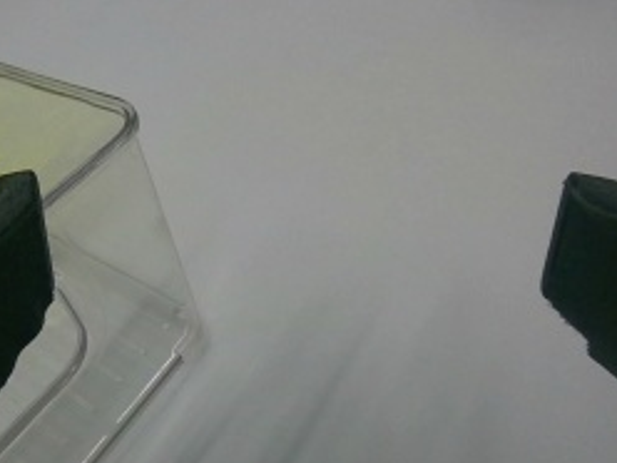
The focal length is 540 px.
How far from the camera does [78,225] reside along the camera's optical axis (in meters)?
0.097

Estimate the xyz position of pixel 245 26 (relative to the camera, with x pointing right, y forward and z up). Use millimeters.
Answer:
(-39, 321, 124)

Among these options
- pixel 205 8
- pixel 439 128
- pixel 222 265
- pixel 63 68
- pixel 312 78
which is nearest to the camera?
pixel 222 265

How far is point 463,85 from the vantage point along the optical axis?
0.253 metres

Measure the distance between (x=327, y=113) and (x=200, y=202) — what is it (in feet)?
0.249

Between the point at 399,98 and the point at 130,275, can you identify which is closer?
the point at 130,275

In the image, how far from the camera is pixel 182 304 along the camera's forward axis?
14.6cm

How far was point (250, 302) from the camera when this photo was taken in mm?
171

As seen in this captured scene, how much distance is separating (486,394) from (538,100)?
14.6 centimetres

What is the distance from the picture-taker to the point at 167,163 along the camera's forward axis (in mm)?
227

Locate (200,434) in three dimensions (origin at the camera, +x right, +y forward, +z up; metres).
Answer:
(-0.029, 0.141, -0.053)

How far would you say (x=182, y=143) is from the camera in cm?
23.7

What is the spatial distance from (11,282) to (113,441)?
3.30 inches

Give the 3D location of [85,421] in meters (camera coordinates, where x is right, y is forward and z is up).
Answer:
(-0.061, 0.144, -0.052)

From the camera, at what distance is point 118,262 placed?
0.371ft

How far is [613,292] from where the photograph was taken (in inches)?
3.12

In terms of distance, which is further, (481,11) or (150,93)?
(481,11)

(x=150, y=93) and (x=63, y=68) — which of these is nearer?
(x=150, y=93)

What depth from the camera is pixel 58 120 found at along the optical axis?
125mm

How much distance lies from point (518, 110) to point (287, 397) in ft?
0.527

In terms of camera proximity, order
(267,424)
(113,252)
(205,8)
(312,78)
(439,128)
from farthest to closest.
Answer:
(205,8) → (312,78) → (439,128) → (267,424) → (113,252)

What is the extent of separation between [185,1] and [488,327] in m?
0.306

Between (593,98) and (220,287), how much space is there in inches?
7.00
